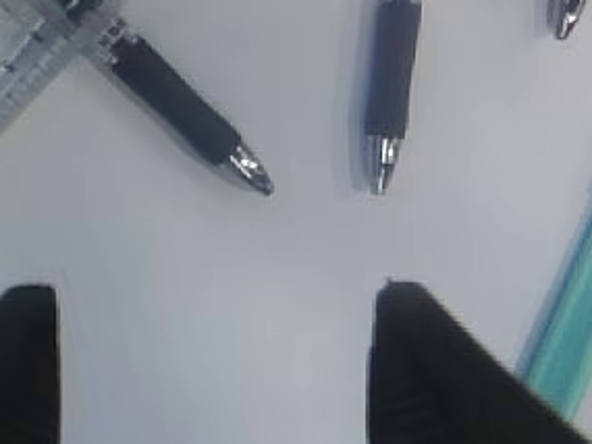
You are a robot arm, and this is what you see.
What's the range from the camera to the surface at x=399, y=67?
Roughly 28.4 centimetres from the viewpoint.
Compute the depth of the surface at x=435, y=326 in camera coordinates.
11.0 centimetres.
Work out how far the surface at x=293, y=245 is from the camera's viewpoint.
28.2 centimetres.
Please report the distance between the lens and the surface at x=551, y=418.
Its depth is about 9.3 centimetres.
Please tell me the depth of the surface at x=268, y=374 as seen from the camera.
Depth: 28.0 centimetres.
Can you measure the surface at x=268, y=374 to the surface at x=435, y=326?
17.4 centimetres or so.
